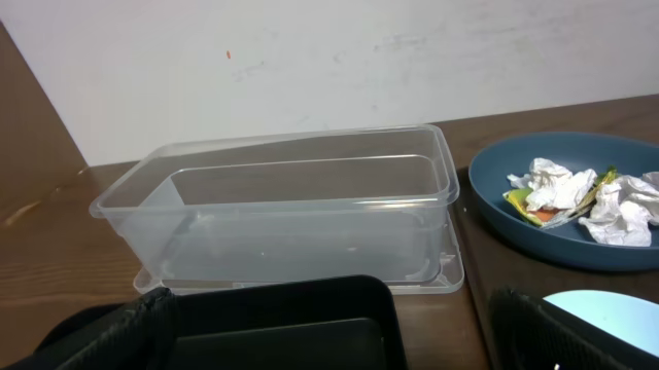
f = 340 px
**Should a planner that only sees the right half of the picture be able to grasp the dark blue plate located at (x=580, y=150)?**
yes

**In a 180-degree rotated copy of this photo, is the gripper to the right of the white tissue located at (x=625, y=209)?**
yes

